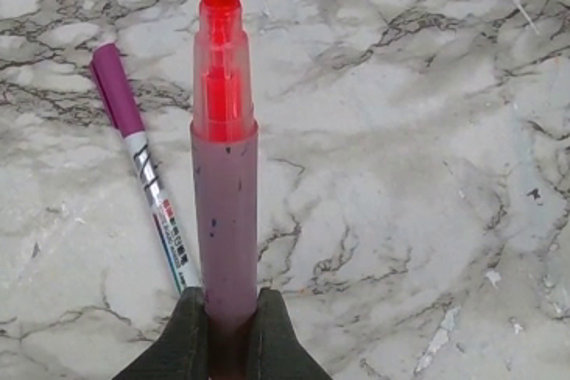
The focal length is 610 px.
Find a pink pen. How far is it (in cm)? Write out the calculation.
Pixel: (225, 128)
Endpoints: (195, 185), (256, 185)
Apparent size = 256 - 195 = 61 px
Physical size ≈ 1.0 cm
Distance = focal length * physical size / apparent size = 610 * 1.0 / 61 = 10.0 cm
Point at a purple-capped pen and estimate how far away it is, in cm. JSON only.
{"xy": [108, 66], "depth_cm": 27.3}
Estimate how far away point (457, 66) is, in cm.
30.2
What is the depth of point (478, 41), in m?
0.30
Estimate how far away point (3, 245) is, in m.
0.27
